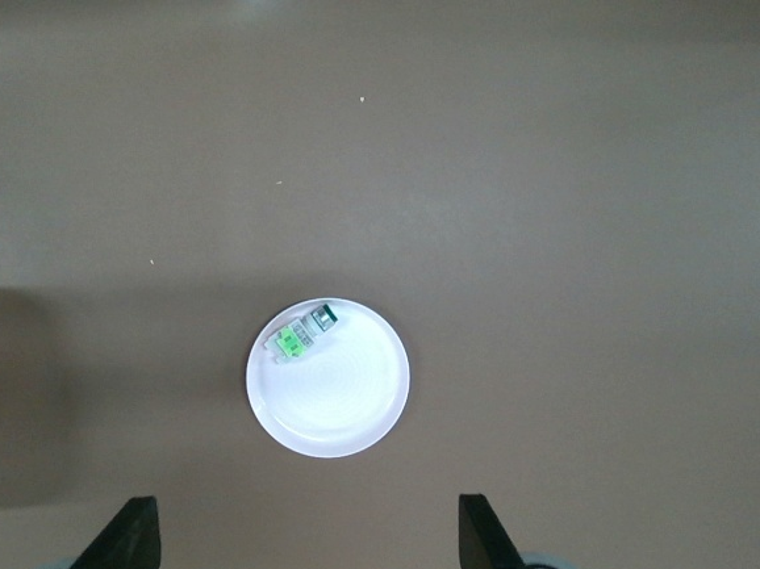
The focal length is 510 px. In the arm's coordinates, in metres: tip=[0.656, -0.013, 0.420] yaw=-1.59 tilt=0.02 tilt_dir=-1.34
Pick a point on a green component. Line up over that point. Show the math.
Green component: pixel (288, 341)
Going straight down, the gripper lands at: (322, 331)
Error right in the picture: about -0.037 m
Error up in the picture: about -0.009 m
Picture right, in the arm's axes = (cos(yaw), sin(yaw)) = (cos(-1.59), sin(-1.59)) = (-0.019, -1.000)
Picture up, in the arm's axes = (-sin(yaw), cos(yaw)) = (1.000, -0.019)
Move = error right * picture right + error up * picture up = -0.037 * (-0.019, -1.000) + (-0.009) * (1.000, -0.019) = (-0.008, 0.037) m
Goal = tip + move = (0.656, -0.013) + (-0.008, 0.037) = (0.648, 0.024) m
Length of the move = sqrt((-0.008)^2 + 0.037^2) = 0.038 m
Lined up to begin with (within 0.02 m)? 0.038 >= 0.02, so no
